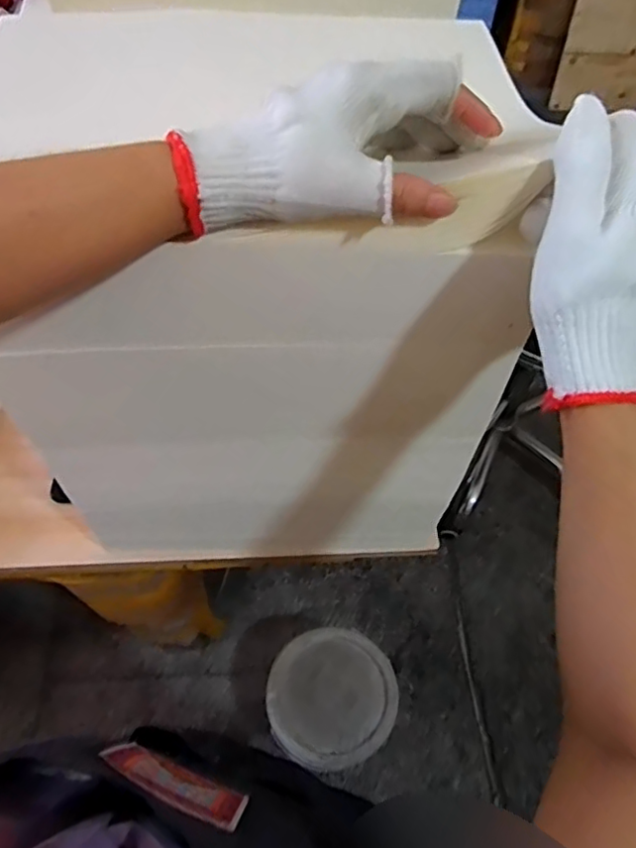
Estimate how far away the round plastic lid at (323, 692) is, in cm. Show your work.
Opposite edges: (332, 628), (332, 773)
Real size ≈ 30.9 cm
Size in pixels = 773 − 628 = 145 px
Focal length ≈ 600 px
Distance = focal length × real size ÷ size in pixels = 600 × 30.9 ÷ 145 = 127.9 cm
